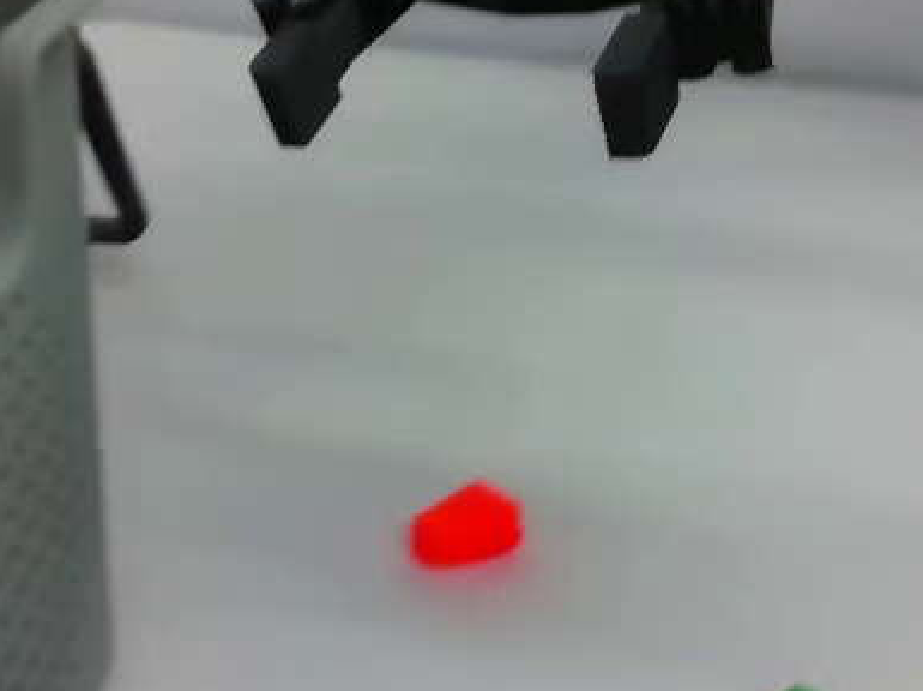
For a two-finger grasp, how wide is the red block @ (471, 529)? About 2.2 cm, judging by the image.
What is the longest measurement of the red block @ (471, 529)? Approximately 3.7 cm.
